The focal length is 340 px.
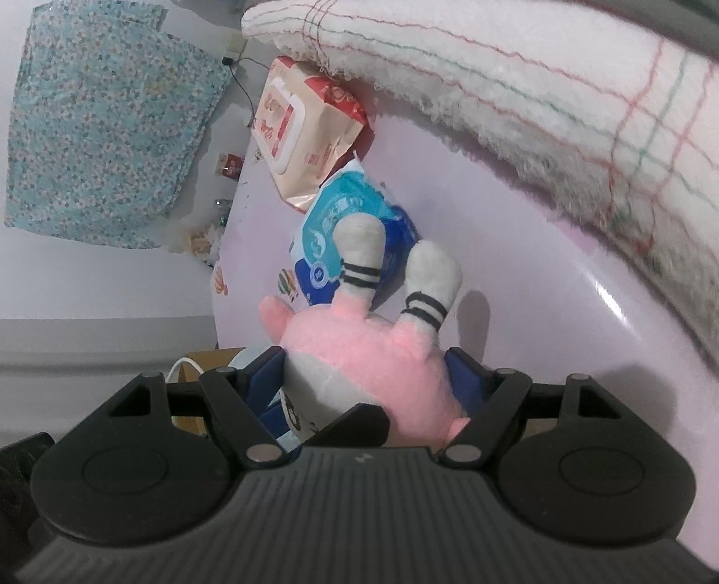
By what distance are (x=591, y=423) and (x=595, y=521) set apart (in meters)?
0.03

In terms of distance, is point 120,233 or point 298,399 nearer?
point 298,399

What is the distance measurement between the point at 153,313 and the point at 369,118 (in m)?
1.90

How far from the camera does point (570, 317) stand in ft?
0.50

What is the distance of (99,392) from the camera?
56.93 inches

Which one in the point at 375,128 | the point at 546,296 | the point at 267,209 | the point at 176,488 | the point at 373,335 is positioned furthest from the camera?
the point at 267,209

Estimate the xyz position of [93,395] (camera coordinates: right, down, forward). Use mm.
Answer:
(-1504, 589, 1404)

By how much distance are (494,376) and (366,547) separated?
72 millimetres

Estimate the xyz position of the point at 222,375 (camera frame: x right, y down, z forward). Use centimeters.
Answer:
(-4.1, 2.5, 9.3)

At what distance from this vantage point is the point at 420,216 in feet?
0.74

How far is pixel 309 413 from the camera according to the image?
0.396ft

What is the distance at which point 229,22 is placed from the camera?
105.6 cm

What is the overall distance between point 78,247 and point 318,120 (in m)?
2.30

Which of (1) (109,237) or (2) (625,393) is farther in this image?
(1) (109,237)

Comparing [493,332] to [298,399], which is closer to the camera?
[298,399]

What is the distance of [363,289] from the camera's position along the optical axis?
0.13m

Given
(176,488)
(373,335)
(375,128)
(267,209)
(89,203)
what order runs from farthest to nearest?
1. (89,203)
2. (267,209)
3. (375,128)
4. (373,335)
5. (176,488)

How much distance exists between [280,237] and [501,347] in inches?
11.63

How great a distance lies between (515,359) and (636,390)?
0.07 m

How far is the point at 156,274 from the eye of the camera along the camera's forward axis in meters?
1.90

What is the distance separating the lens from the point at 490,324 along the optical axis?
0.19 m

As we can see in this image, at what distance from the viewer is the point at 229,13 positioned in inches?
40.72

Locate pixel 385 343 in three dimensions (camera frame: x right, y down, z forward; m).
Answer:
(0.009, 0.019, 0.120)
